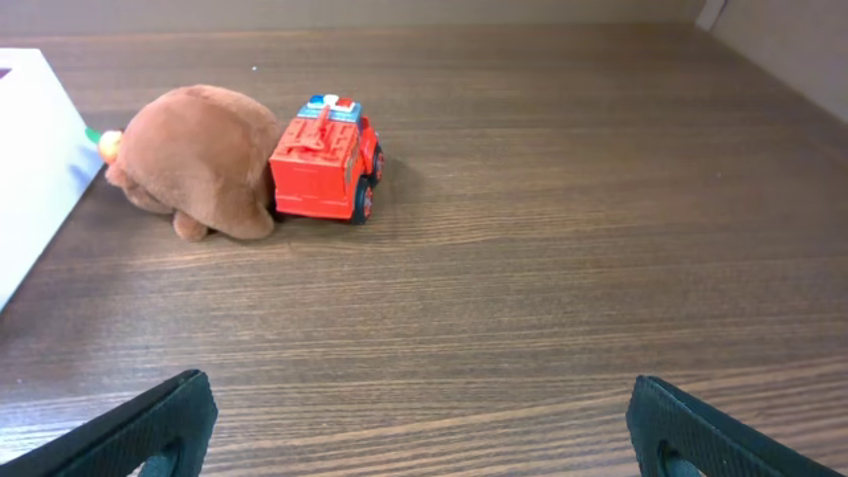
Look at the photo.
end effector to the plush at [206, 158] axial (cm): 18.4
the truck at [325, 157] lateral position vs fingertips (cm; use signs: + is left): 5.8
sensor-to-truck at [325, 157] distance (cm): 25.8
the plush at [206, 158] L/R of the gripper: left
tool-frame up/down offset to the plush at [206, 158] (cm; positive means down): -0.7
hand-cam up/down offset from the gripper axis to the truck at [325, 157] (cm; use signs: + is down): -0.8
